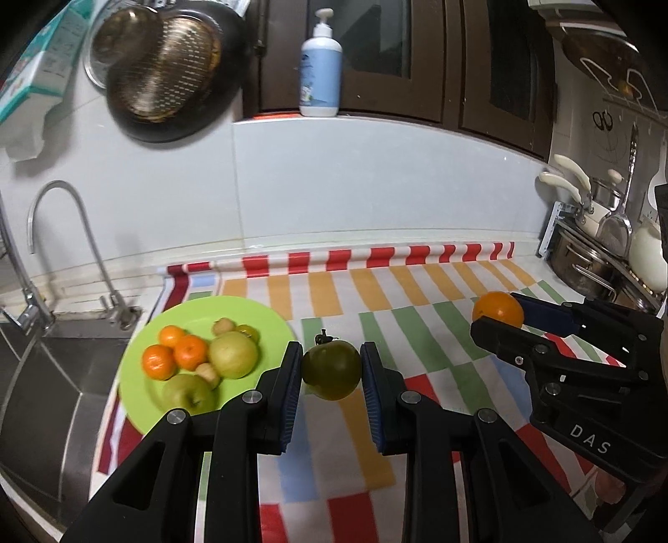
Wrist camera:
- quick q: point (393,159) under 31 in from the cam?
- yes
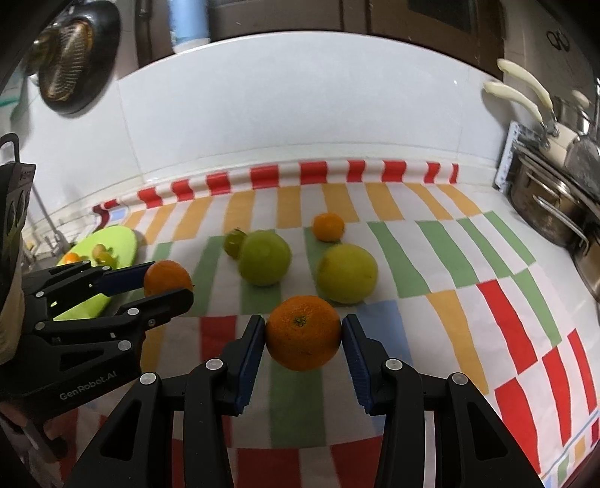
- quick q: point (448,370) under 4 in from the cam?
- no
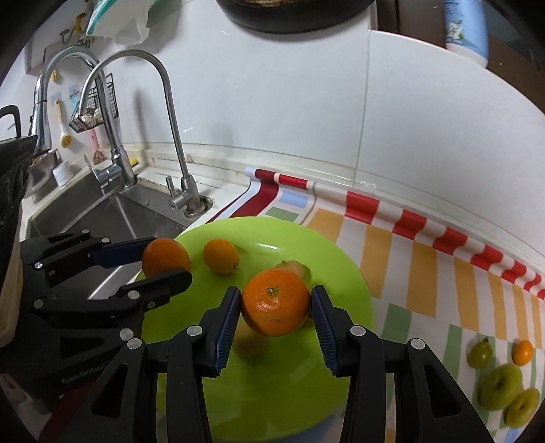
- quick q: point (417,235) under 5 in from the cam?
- no
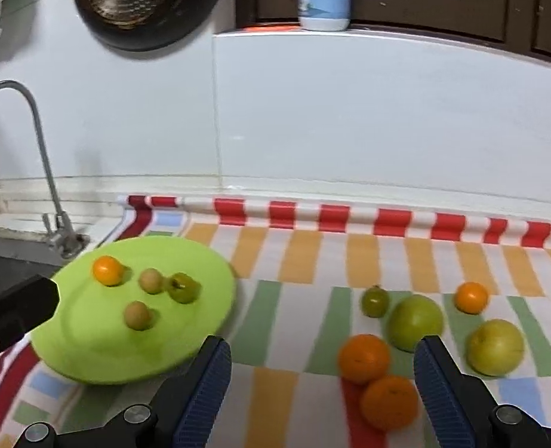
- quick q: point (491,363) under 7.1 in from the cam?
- no
